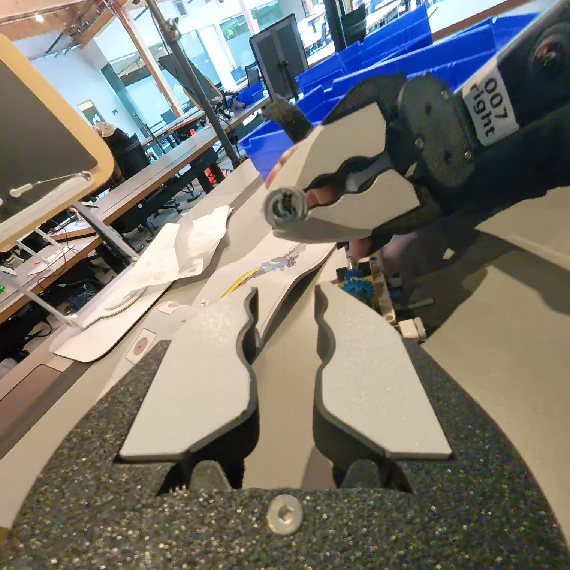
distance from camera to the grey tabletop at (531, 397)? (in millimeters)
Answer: The depth is 157 millimetres.
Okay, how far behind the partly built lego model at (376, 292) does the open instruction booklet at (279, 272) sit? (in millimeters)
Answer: I'd say 117 millimetres.
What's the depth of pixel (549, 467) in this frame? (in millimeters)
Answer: About 132 millimetres.
